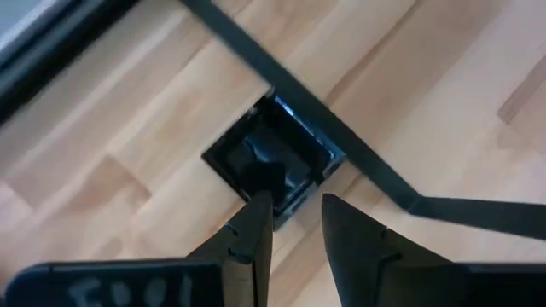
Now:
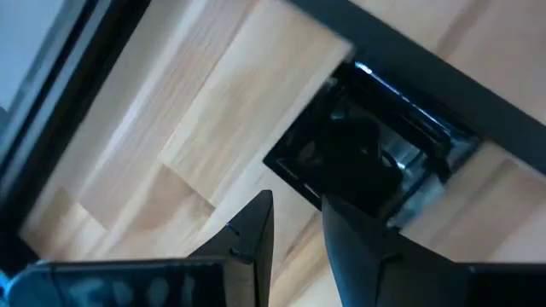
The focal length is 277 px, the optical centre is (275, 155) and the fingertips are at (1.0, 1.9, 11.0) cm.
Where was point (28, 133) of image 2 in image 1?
out of view
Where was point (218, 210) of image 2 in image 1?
[155, 196]
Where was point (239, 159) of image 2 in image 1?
[179, 156]
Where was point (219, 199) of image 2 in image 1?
[157, 188]
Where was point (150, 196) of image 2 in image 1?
[88, 182]
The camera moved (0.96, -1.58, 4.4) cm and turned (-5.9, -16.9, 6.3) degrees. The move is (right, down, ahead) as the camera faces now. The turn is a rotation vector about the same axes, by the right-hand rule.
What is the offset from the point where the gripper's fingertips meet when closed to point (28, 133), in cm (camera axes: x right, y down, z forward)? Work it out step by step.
Same point in image 1: out of view, so can't triangulate
Estimated depth ≈ 15.4 cm
Right of the camera ≈ -13.9 cm
Down from the camera ≈ -1.3 cm
Offset = (right, down, depth) − fingertips = (-13.9, -1.3, 15.4) − (1.0, 1.9, 11.0) = (-14.9, -3.2, 4.4) cm
Would closing now pinch that exact spot? no
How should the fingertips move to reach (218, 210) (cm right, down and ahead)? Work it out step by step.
Same point in image 1: (155, 196)
Lens distortion: small
Corrected for the turn = (155, 196) rotated by (5.9, 16.9, -6.3) degrees = (247, 173)
Parallax in y = 173 − 210 = -37 px
Pixels from centre = 173 − 155 = 18 px
Depth = (focal length × move down − pixels from centre × move ahead) ÷ parallax = (277 × (-1.58) − 18 × 4.4) ÷ (-37) = (-437.66 − 79.2) ÷ (-37) = -516.86 ÷ (-37) = 14.0 cm
Right of the camera = (x − centre x) × depth ÷ focal length = (218 − 275) × 14.0 ÷ 277 = -2.9 cm
Down from the camera = (y − centre y) × depth ÷ focal length = (210 − 155) × 14.0 ÷ 277 = 2.8 cm
Offset = (right, down, depth) − fingertips = (-2.9, 2.8, 14.0) − (1.0, 1.9, 11.0) = (-3.9, 0.9, 3.0) cm
Would closing now pinch that exact spot? no
